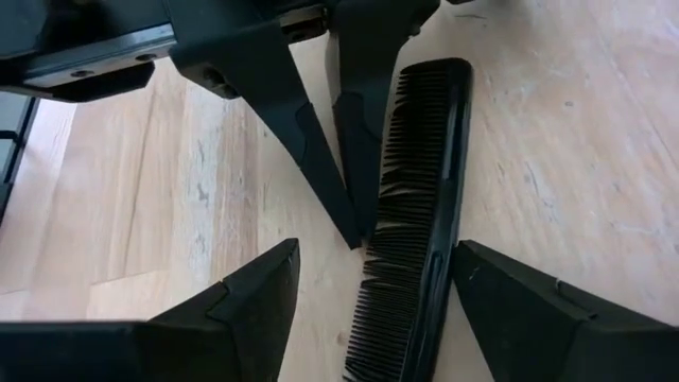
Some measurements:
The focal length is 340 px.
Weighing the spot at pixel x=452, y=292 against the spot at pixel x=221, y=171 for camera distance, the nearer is the spot at pixel x=452, y=292.
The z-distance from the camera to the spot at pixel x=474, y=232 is 11.2 cm.
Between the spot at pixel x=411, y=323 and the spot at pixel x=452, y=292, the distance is 1.6 cm.
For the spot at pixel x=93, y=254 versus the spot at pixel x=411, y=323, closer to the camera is the spot at pixel x=411, y=323.
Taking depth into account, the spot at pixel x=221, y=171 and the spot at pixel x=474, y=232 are 11.6 cm apart.
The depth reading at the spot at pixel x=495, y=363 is 8.2 cm.
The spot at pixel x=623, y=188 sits 10.0 cm from the camera.
